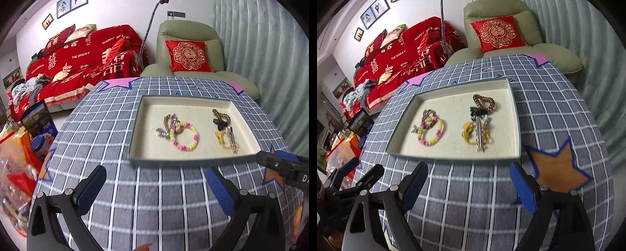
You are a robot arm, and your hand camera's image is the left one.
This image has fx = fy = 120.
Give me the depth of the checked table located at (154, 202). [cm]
The depth is 17.0 cm.
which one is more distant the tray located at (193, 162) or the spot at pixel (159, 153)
The spot at pixel (159, 153) sits farther back.
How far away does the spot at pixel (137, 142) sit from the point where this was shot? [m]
Roughly 0.248 m.
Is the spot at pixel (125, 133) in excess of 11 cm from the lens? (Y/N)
Y
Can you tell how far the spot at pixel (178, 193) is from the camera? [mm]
It's about 179 mm away.
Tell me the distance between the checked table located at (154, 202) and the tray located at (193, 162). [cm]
Around 9.4 cm, point to point.
